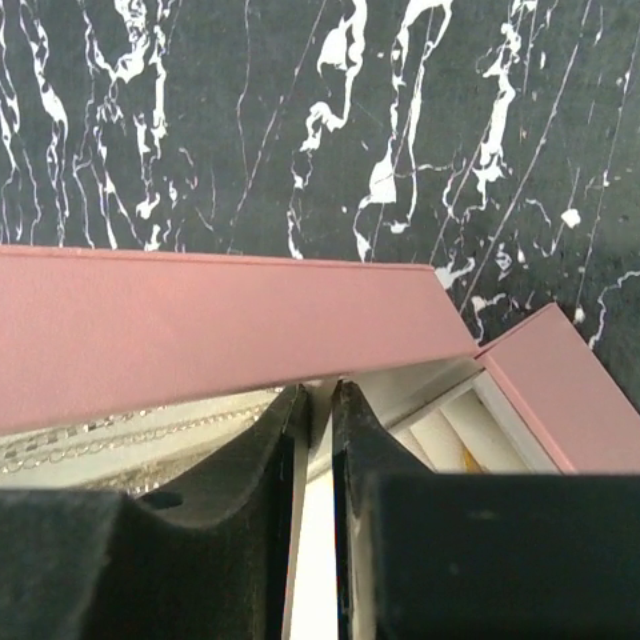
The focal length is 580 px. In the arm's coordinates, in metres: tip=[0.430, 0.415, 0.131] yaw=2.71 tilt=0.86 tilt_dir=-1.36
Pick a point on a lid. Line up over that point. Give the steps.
Lid: at (90, 335)
Going straight down, the gripper lands at: (481, 319)
Gap right in the picture ≈ -0.014 m
Gap up in the picture ≈ 0.025 m (measured parallel to the ground, though from here the point appears below the landing spot)
Picture right, in the arm's axes = (cos(yaw), sin(yaw)) = (cos(2.71), sin(2.71)) = (-0.908, 0.418)
Picture up, in the arm's axes = (-sin(yaw), cos(yaw)) = (-0.418, -0.908)
Move = gap right · picture right + gap up · picture up = -0.014 · (-0.908, 0.418) + 0.025 · (-0.418, -0.908) = (0.002, -0.029) m
Goal = tip + move = (0.430, 0.415) + (0.002, -0.029) = (0.432, 0.386) m
Distance to move = √(0.002² + (-0.029)²) = 0.029 m
Lined up already (within 0.02 m)? 0.029 ≥ 0.02, so no
